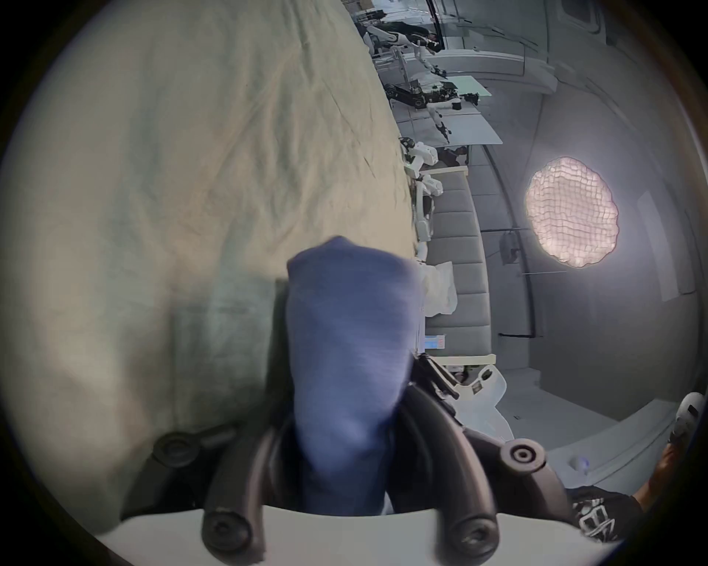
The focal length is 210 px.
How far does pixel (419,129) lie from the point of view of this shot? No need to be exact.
It's roughly 255 centimetres from the lens.
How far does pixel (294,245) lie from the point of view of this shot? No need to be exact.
It's roughly 14 centimetres from the lens.
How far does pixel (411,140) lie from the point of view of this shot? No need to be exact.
It's roughly 86 centimetres from the lens.
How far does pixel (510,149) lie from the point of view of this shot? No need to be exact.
It's roughly 491 centimetres from the lens.
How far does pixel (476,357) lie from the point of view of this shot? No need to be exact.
It's roughly 84 centimetres from the lens.
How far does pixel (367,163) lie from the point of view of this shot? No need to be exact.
It's roughly 33 centimetres from the lens.
